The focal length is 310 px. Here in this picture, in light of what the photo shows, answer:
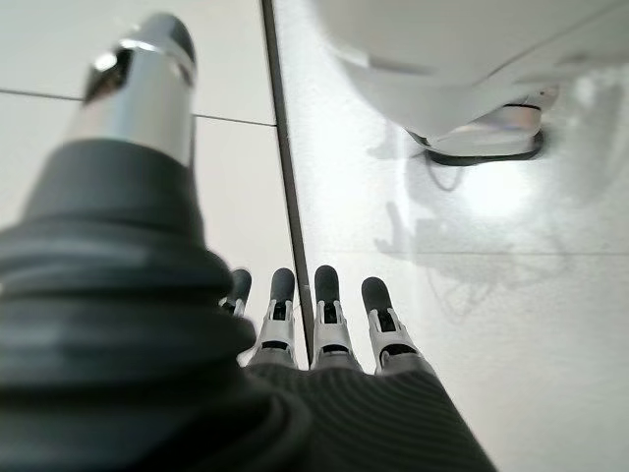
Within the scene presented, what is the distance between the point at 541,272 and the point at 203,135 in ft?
2.04

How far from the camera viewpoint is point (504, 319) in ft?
1.85

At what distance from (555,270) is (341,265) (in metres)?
0.37

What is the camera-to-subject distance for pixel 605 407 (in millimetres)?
528

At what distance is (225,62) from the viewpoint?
1.945ft

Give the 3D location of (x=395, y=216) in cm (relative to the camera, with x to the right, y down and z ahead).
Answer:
(20.5, -0.2, 61.7)

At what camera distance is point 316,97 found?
683 millimetres

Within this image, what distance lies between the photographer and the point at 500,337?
1.871ft

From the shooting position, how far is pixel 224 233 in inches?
22.80

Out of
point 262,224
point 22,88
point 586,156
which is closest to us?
point 22,88

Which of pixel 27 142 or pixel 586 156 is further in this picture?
pixel 586 156

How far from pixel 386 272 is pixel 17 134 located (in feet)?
2.00

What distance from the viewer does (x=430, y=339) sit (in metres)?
0.62

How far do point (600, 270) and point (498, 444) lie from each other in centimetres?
36.9

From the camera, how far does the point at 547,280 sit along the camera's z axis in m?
0.53

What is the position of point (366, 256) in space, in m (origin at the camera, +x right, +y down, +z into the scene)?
(0.156, 0.082, 0.657)

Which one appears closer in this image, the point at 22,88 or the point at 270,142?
the point at 22,88

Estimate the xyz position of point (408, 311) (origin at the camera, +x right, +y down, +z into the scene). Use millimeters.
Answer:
(234, 189, 632)

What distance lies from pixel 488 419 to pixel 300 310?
41.6cm

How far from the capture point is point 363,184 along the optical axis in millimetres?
639

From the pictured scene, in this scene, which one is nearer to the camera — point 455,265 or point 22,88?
point 22,88

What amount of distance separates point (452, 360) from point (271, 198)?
49.1 cm

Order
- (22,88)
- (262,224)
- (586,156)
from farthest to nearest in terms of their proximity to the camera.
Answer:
1. (262,224)
2. (586,156)
3. (22,88)
